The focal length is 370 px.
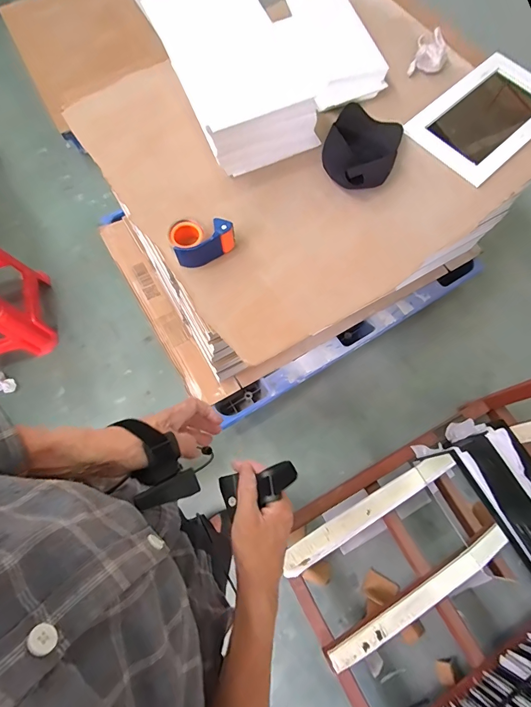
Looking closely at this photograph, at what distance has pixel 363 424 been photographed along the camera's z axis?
5.003 feet

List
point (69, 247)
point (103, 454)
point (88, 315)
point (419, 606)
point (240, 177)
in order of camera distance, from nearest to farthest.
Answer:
point (103, 454) < point (240, 177) < point (419, 606) < point (88, 315) < point (69, 247)

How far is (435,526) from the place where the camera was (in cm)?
132.9

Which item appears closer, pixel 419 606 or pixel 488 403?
pixel 419 606

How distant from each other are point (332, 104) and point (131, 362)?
110.3cm

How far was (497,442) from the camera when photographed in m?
1.03

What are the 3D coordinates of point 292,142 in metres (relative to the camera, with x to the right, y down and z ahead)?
(0.066, -0.526, 0.923)

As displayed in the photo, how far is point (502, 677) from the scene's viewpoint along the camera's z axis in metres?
1.00

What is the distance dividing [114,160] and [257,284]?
1.613 ft

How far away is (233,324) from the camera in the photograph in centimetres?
82.6

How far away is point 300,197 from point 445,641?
1.49 metres

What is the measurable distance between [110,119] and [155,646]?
1072 millimetres

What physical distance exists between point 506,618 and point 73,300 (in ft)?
6.56

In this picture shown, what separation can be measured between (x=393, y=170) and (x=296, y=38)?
50.1 centimetres

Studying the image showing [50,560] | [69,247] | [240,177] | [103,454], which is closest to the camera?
[50,560]

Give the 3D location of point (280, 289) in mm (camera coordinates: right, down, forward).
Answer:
(35, -145, 848)

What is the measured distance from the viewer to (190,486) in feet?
1.39

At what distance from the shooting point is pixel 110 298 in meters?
1.50

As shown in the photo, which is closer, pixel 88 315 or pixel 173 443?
pixel 173 443

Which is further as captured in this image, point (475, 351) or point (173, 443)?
point (475, 351)

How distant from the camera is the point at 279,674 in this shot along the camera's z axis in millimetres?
1183

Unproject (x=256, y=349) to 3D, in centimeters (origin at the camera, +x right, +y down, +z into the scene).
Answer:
(-2.0, -0.8, 81.2)

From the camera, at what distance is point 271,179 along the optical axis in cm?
95.4
